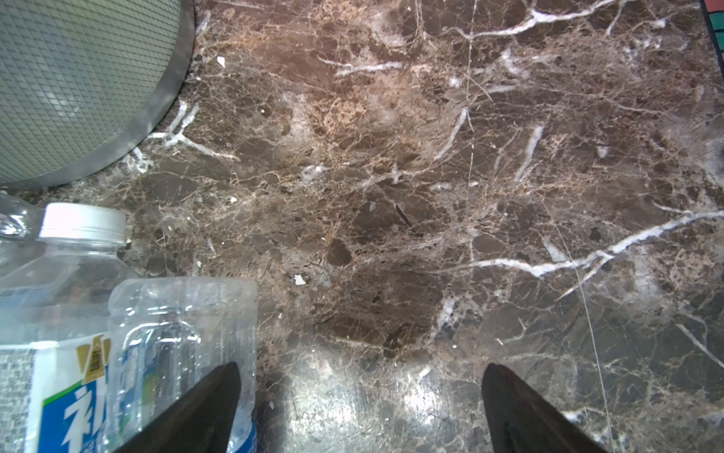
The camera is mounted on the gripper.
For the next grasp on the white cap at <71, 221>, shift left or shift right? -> Left, I think.
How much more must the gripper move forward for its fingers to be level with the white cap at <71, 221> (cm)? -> Looks like 5.6 centimetres.
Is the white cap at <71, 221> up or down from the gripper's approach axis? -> Move the gripper up.
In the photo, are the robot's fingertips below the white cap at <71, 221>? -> Yes.
